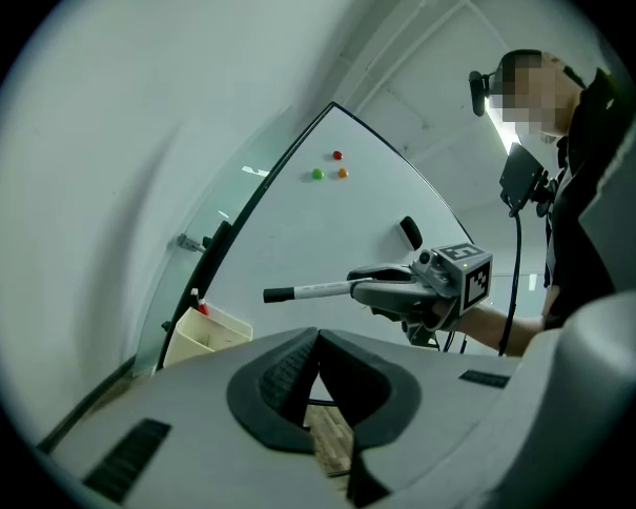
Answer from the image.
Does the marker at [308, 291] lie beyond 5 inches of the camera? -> yes
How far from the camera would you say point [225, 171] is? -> Approximately 36.6 inches.
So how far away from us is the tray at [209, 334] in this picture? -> Maybe 9.0 inches.
